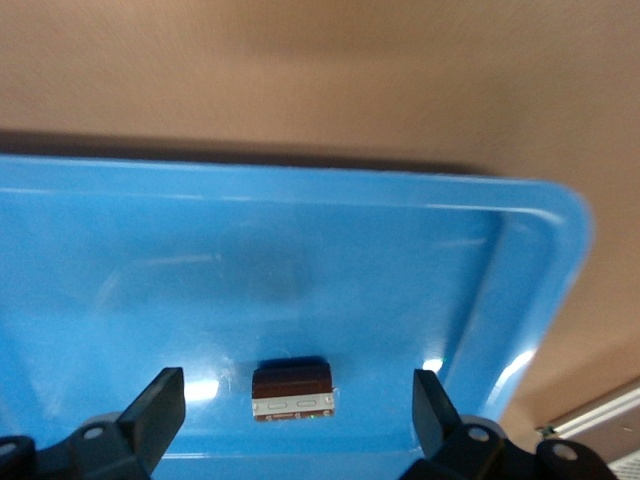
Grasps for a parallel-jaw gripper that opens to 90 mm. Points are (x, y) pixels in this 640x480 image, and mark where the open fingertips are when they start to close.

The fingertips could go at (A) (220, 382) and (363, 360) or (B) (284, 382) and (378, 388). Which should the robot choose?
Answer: A

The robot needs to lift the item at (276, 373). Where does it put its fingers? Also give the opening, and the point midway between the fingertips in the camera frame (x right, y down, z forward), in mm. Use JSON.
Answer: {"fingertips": [[240, 369], [340, 377]], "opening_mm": 60, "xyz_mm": [-19, 77, 231]}

